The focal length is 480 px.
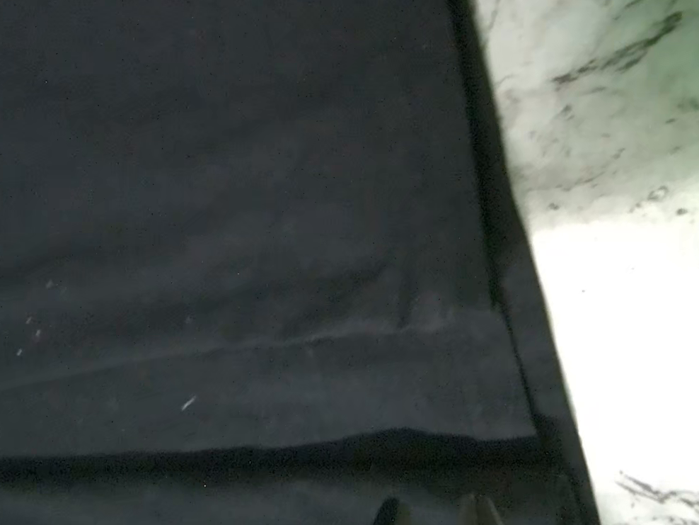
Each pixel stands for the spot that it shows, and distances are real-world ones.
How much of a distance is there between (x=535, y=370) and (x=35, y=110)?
0.552 feet

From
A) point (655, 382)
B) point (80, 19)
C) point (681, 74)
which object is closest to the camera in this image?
point (681, 74)

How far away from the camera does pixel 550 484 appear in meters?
0.14

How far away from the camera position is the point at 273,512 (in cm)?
17.6

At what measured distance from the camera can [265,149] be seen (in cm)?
14.2

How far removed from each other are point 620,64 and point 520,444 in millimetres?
104

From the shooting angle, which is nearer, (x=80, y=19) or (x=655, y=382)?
(x=655, y=382)

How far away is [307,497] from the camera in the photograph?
16.9 cm

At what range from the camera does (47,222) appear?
6.93 inches

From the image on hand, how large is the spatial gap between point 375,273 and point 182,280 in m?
0.06

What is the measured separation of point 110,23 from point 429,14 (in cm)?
9.1

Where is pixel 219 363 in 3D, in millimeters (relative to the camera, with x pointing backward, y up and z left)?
(-171, -31, 41)

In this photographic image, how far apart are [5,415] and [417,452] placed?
0.536 feet

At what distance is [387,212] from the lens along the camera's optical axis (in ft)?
0.44

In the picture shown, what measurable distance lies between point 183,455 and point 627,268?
0.17m

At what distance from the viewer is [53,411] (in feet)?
0.67

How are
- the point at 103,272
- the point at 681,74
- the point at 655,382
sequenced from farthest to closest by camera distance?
the point at 103,272 → the point at 655,382 → the point at 681,74

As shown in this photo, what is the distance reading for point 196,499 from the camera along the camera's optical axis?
0.612 feet

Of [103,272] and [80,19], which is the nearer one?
[80,19]

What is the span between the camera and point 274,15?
5.15 inches

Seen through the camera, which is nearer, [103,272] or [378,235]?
[378,235]

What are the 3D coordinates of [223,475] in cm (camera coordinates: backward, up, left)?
(-18.3, -7.1, 4.3)

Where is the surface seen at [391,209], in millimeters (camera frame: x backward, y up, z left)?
(-133, 14, -13)
